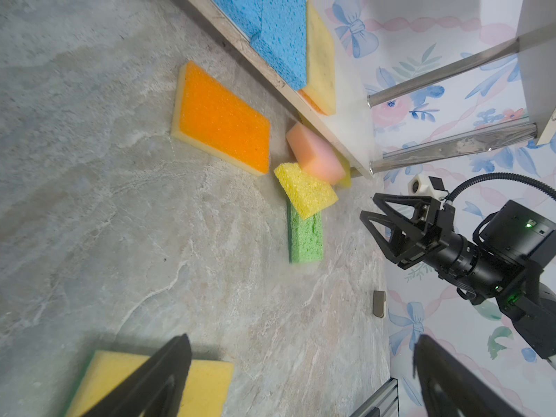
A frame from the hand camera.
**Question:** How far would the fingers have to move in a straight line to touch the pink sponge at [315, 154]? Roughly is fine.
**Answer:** 28 cm.

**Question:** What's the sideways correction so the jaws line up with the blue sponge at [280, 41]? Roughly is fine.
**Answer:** Left: 2 cm.

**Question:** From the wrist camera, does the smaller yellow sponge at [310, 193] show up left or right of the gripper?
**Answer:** Right.

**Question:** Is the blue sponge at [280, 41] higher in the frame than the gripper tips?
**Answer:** Yes.

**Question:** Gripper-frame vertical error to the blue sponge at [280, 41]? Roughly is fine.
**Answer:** Up: 13 cm.

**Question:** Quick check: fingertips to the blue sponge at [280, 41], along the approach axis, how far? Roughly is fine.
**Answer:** 23 cm.

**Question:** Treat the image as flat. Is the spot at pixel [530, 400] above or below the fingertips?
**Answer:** Below.

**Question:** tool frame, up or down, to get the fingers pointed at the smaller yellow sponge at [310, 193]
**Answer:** Down.

